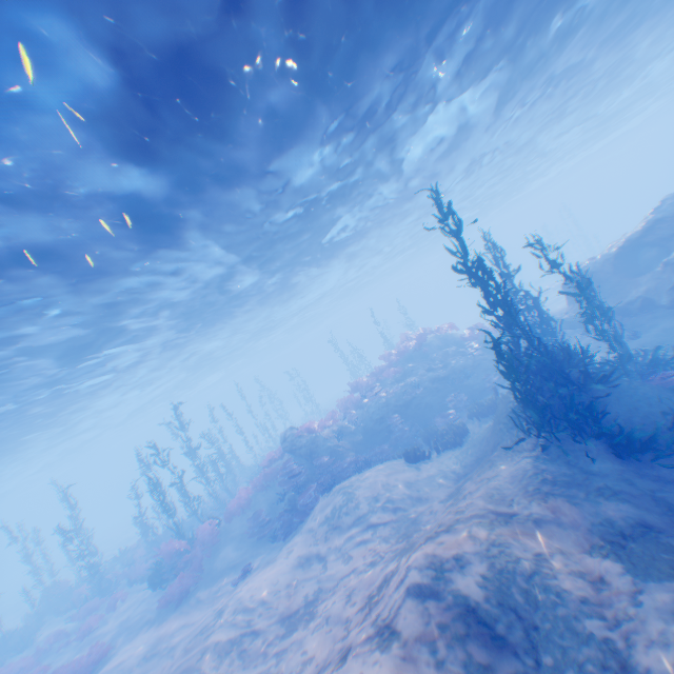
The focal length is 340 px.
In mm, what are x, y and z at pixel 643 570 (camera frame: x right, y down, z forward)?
(4039, 3069, 4434)

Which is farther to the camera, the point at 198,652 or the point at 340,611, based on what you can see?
the point at 198,652

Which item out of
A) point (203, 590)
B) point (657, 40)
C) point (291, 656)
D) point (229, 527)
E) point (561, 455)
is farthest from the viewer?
point (657, 40)

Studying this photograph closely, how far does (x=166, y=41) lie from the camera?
20.6 ft

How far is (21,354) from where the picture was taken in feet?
47.5

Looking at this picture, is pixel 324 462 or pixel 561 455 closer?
pixel 561 455

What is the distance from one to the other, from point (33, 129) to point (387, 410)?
16.9 meters

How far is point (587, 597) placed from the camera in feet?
14.1

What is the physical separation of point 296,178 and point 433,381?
42.9 ft

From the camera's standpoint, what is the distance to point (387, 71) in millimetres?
10180

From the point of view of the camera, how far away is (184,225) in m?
12.1

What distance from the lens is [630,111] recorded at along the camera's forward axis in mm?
35812

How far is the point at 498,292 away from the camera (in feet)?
32.0

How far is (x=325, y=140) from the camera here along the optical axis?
1181 cm

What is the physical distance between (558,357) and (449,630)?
8921 millimetres

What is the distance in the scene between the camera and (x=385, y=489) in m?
11.7

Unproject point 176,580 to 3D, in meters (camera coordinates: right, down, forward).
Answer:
(-7.19, 10.91, 15.08)

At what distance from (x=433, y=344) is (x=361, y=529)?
14.6 metres

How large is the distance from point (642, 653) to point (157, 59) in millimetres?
11329

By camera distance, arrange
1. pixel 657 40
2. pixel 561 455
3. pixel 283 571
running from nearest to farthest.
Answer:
pixel 561 455 < pixel 283 571 < pixel 657 40

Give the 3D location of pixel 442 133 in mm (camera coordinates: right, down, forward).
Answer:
(5123, -9864, 16312)

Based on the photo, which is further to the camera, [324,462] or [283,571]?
[324,462]

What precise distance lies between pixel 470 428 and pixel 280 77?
14825mm
